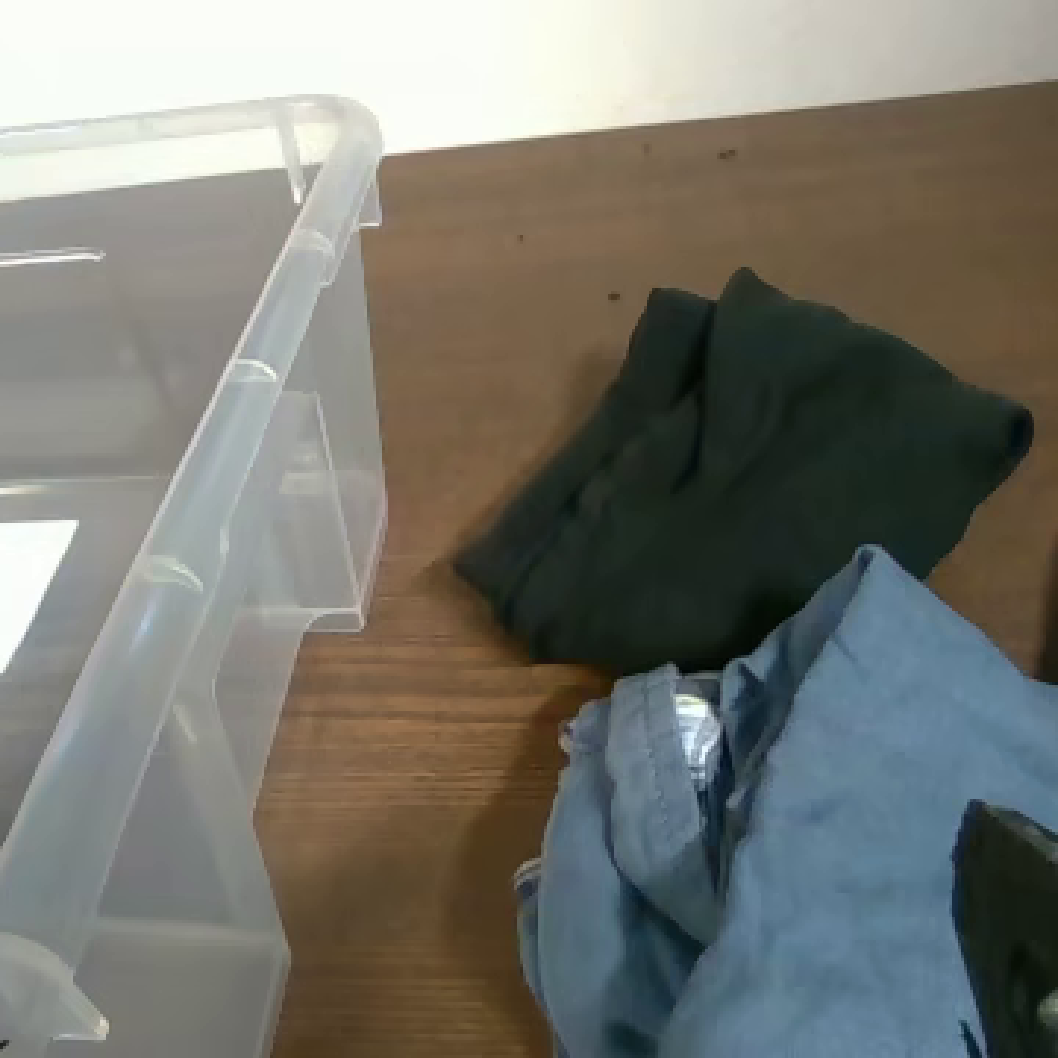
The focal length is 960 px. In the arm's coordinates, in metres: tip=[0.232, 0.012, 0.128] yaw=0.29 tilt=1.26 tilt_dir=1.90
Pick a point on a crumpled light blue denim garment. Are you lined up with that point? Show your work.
Crumpled light blue denim garment: at (877, 794)
Where the gripper would land, going straight down: below the image
Error right in the image ≈ 0.078 m
Error up in the image ≈ 0.056 m
Image right, in the arm's axes = (cos(yaw), sin(yaw)) = (cos(0.29), sin(0.29)) = (0.958, 0.286)
Image up, in the arm's axes = (-sin(yaw), cos(yaw)) = (-0.286, 0.958)
Move = error right × image right + error up × image up = 0.078 × (0.958, 0.286) + 0.056 × (-0.286, 0.958) = (0.059, 0.076) m
New position = tip + move = (0.232, 0.012) + (0.059, 0.076) = (0.291, 0.088) m
Length of the move = √(0.059² + 0.076²) = 0.096 m
Lined up (within 0.02 m)? 0.096 ≥ 0.02, so no
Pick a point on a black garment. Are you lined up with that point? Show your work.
Black garment: at (759, 468)
Where the gripper would land, going straight down: below the image
Error right in the image ≈ 0.082 m
Error up in the image ≈ 0.162 m
Image right, in the arm's axes = (cos(yaw), sin(yaw)) = (cos(0.29), sin(0.29)) = (0.958, 0.286)
Image up, in the arm's axes = (-sin(yaw), cos(yaw)) = (-0.286, 0.958)
Move = error right × image right + error up × image up = 0.082 × (0.958, 0.286) + 0.162 × (-0.286, 0.958) = (0.032, 0.179) m
New position = tip + move = (0.232, 0.012) + (0.032, 0.179) = (0.264, 0.191) m
Length of the move = √(0.032² + 0.179²) = 0.182 m
Lined up (within 0.02 m)? 0.182 ≥ 0.02, so no
